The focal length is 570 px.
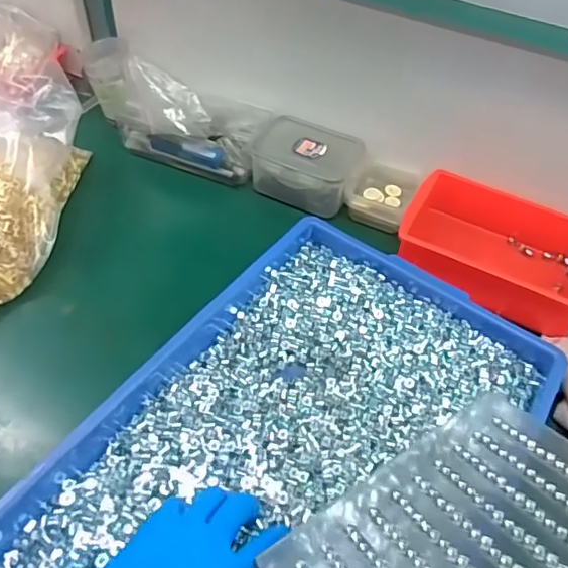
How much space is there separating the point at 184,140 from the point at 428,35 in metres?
0.464

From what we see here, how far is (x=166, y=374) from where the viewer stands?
1.657ft

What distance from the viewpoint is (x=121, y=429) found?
0.475m

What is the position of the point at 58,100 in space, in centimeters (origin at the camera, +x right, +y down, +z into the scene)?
(-25.5, -21.0, 63.6)

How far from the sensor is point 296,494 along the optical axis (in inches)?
17.86

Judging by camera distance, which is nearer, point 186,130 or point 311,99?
point 186,130

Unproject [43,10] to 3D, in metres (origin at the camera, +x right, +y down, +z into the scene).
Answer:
(-0.331, -0.378, 0.760)

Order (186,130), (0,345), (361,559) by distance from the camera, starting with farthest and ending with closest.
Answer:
(186,130)
(0,345)
(361,559)

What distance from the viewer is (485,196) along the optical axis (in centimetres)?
65.9

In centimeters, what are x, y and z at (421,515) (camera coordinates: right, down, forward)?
(8.8, 14.6, 38.0)

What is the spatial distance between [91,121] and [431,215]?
475mm

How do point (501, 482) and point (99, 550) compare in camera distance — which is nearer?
point (501, 482)

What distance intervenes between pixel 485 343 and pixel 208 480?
0.900 feet

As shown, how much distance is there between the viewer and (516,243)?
0.652 m

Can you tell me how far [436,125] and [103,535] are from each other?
780mm

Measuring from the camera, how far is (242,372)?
52.4 centimetres

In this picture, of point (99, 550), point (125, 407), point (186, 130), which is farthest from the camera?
point (186, 130)

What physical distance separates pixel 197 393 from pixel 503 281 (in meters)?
0.318

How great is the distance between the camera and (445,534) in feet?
1.198

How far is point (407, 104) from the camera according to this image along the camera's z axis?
0.938m

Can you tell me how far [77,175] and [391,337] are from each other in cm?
41.1

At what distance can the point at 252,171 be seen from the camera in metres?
0.687

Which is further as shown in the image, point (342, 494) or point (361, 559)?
point (342, 494)
